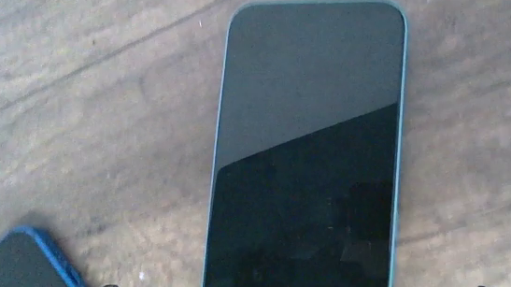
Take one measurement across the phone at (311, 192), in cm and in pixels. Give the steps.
Real size ≈ 7.1 cm
Opposite edges: (212, 184), (396, 200)
Apparent size = √((396 − 212)² + (200 − 184)²) = 185 px
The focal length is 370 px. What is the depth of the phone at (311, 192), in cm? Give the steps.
Distance from the camera = focal length × real size / apparent size = 370 × 7.1 / 185 = 14.2 cm
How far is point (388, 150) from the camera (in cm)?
13.4
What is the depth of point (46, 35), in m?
0.18
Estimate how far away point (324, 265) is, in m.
0.14
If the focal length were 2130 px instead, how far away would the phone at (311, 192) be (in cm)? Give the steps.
Distance from the camera = focal length × real size / apparent size = 2130 × 7.1 / 185 = 81.7 cm
